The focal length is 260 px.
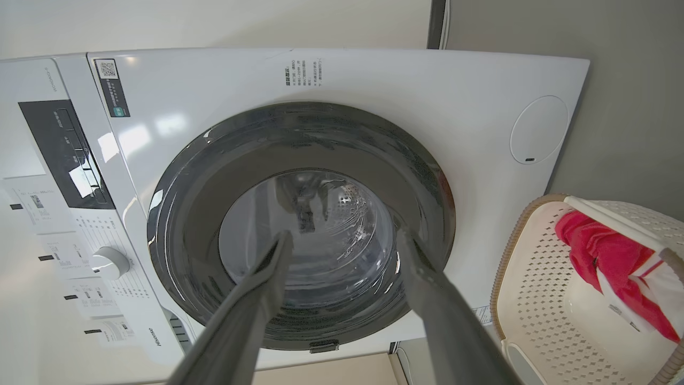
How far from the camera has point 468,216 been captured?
17.22 inches

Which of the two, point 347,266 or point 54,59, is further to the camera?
point 347,266

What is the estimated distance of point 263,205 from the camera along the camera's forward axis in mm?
407

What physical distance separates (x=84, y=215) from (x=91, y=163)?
0.10m

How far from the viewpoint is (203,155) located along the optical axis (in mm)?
309

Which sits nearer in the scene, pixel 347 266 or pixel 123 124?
pixel 123 124

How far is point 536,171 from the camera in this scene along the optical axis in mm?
407

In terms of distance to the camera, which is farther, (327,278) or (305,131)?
(327,278)

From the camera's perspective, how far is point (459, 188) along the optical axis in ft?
1.34

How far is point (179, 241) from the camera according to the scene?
14.25 inches

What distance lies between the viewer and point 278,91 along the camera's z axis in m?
0.32

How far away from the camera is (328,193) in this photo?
0.42 metres

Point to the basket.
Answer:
(539, 278)

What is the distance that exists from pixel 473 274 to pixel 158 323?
623 mm

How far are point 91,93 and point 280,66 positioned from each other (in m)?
0.23

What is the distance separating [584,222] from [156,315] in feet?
2.34

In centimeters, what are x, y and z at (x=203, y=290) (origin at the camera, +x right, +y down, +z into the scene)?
(-21.9, 15.8, 41.3)

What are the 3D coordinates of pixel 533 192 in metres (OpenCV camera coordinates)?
(0.316, 0.002, 0.425)
